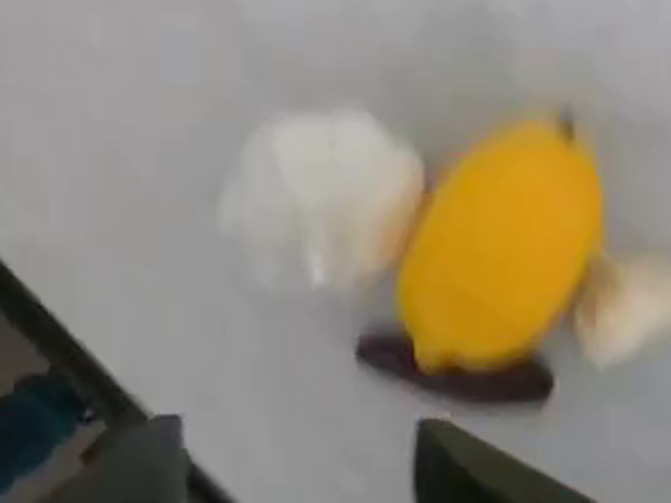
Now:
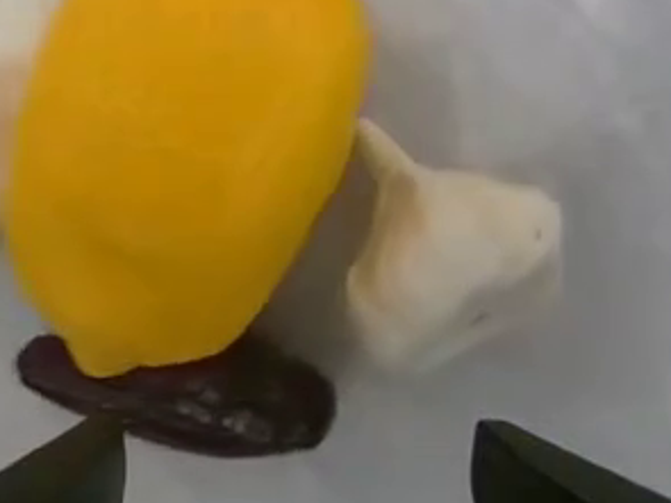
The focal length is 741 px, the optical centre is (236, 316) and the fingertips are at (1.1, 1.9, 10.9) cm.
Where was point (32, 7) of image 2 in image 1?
[407, 165]
